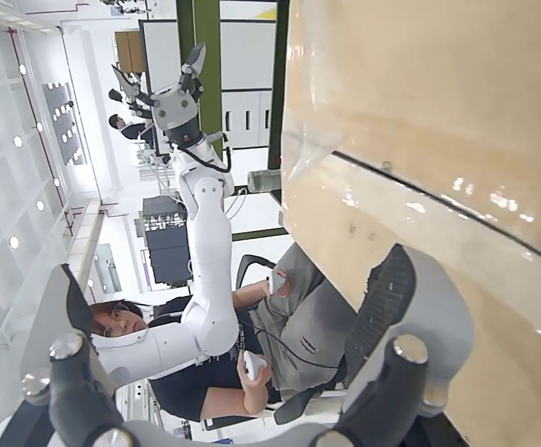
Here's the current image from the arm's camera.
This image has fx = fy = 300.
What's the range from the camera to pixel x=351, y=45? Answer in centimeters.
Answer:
21.0
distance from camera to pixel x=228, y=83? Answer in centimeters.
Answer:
178.1
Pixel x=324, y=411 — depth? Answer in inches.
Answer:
34.0
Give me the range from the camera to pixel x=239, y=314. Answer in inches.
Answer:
39.8
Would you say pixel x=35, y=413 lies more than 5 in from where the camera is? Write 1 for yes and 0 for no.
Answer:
0
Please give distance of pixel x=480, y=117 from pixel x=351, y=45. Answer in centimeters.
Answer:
11.2
